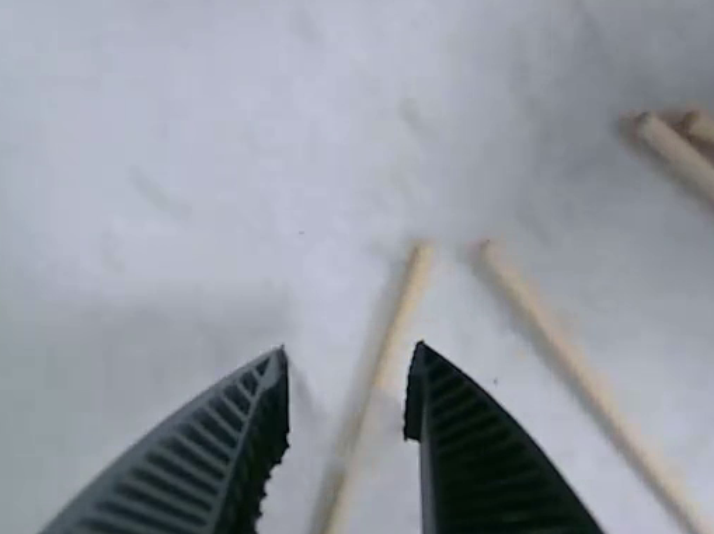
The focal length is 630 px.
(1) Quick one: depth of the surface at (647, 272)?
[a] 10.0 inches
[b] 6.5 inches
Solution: b
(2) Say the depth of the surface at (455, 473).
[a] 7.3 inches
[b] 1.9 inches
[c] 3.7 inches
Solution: c
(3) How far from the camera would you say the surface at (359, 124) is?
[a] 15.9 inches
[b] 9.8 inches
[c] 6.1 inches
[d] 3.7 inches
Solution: c
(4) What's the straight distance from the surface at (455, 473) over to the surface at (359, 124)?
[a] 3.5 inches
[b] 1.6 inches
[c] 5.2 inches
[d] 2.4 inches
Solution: a
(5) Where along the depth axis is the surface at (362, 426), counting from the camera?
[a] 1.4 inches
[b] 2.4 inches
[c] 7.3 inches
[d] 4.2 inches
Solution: c
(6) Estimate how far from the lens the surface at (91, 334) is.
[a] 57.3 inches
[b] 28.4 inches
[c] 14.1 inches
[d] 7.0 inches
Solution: d
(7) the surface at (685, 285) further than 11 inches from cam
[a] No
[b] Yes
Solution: a
